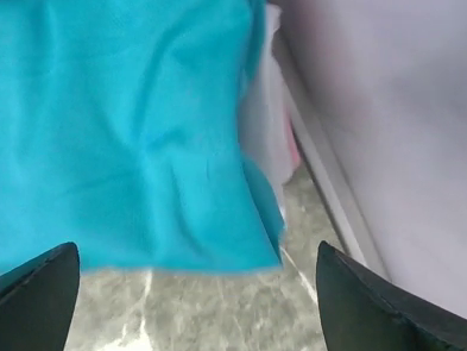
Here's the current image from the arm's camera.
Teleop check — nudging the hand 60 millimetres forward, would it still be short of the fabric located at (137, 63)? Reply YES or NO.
YES
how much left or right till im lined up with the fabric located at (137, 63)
3.7 centimetres left
